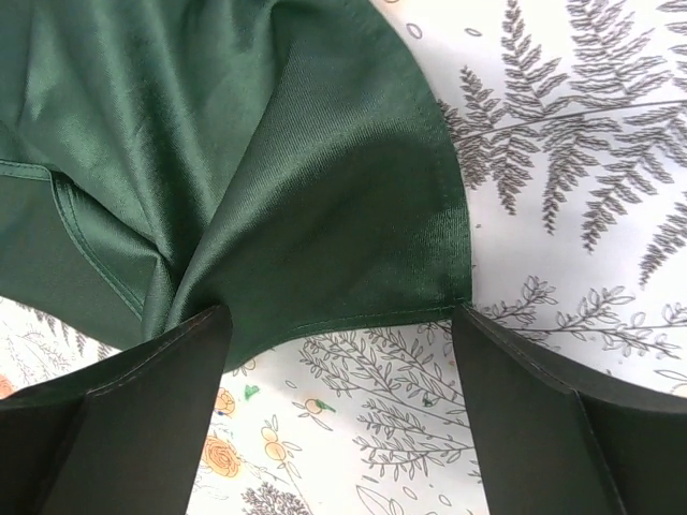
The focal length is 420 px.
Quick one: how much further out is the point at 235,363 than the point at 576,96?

Roughly 7.4 cm.

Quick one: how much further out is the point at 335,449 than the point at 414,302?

Roughly 4.0 cm.

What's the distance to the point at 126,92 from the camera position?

17.2 cm, roughly.

